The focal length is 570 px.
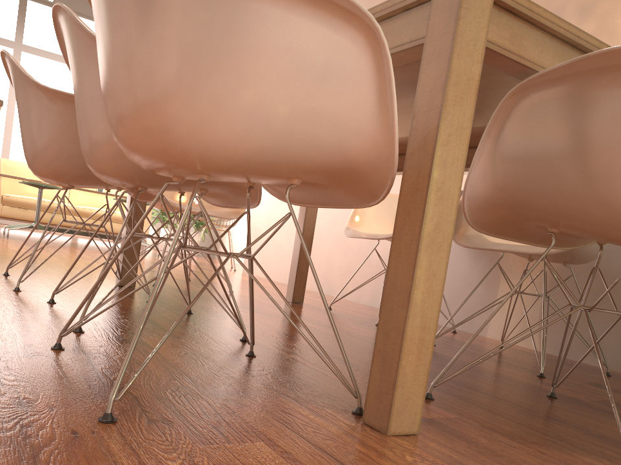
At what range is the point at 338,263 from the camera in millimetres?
4200

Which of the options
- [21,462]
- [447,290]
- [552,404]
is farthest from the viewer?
[447,290]

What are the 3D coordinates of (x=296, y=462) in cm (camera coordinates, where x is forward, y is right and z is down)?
(78, -2, 33)

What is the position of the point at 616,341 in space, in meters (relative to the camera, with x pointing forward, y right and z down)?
(2.38, 1.29, 0.46)

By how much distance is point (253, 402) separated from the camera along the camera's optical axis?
1.05 m

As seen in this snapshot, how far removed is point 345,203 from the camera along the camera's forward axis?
4.13 feet

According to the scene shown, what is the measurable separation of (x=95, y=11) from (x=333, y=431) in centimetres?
85

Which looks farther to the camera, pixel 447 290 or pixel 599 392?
pixel 447 290

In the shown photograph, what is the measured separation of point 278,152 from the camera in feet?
3.33

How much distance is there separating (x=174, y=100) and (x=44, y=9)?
27.9 feet

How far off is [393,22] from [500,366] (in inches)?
51.7

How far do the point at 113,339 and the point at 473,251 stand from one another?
2196 mm

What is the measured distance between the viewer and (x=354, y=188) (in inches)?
45.2

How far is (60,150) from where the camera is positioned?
2111mm

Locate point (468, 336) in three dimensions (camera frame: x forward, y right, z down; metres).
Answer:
(2.84, 0.80, 0.53)

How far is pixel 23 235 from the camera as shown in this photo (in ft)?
20.0

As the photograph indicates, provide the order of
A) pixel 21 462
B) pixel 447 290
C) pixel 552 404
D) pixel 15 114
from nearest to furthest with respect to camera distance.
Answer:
pixel 21 462 < pixel 552 404 < pixel 447 290 < pixel 15 114

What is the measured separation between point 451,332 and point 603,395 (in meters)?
1.19

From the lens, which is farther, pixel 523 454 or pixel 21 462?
pixel 523 454

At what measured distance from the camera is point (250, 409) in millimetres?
1007

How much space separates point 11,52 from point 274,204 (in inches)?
202

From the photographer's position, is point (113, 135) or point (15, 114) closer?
point (113, 135)

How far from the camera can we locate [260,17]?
91 cm
